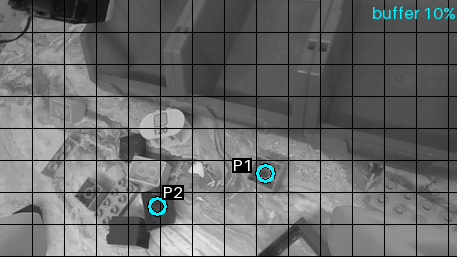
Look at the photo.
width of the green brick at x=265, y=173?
The real width of the green brick at x=265, y=173 is roughly 3.4 centimetres.
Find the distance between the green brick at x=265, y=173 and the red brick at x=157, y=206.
The straight-line distance between the green brick at x=265, y=173 and the red brick at x=157, y=206 is 13.0 centimetres.
